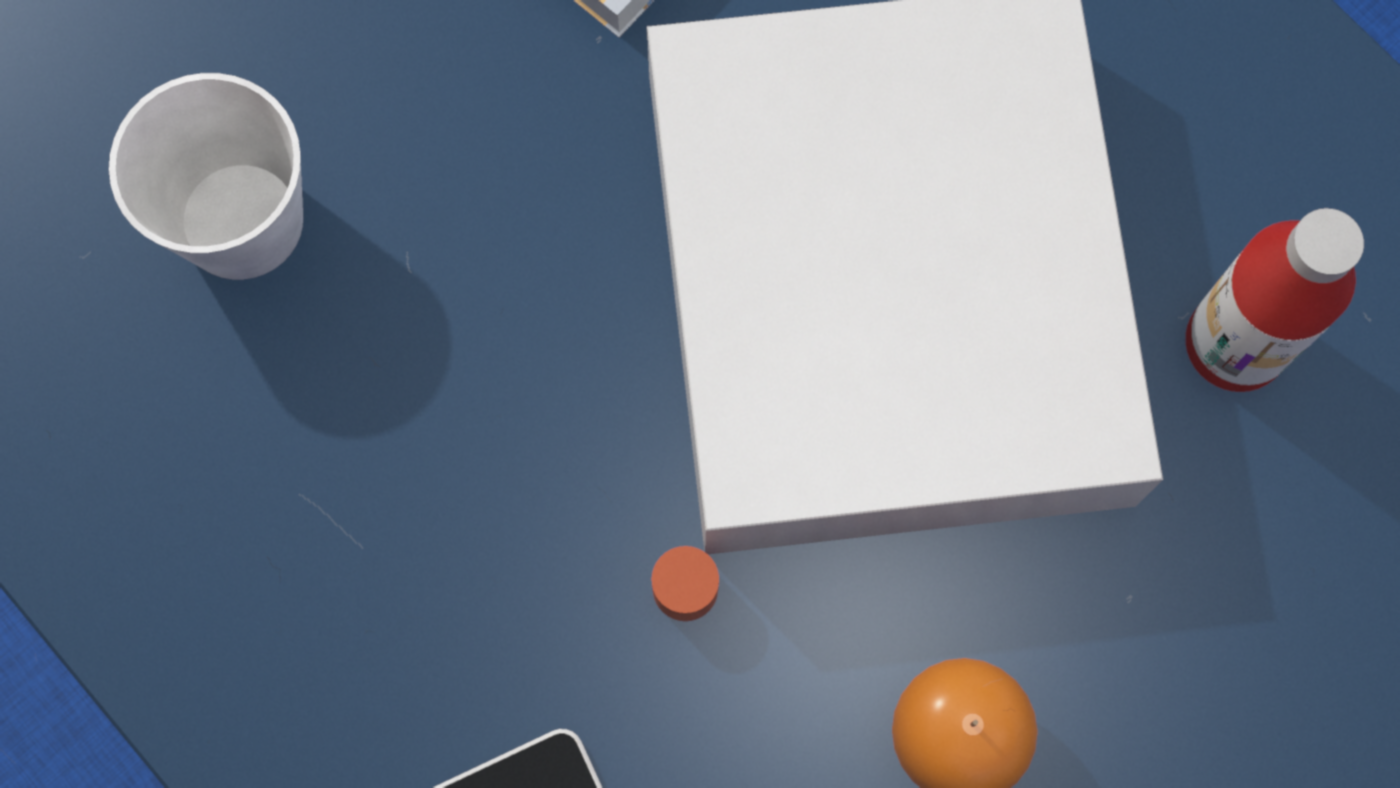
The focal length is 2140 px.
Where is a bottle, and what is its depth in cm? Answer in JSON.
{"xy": [1275, 300], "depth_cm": 96.4}
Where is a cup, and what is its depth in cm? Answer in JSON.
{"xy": [211, 174], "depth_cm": 110.4}
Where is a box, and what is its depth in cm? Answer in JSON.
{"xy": [897, 271], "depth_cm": 102.8}
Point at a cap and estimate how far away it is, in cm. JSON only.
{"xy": [685, 583], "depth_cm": 102.8}
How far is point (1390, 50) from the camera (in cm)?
205.8
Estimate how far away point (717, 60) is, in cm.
105.4
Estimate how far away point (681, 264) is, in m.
1.028
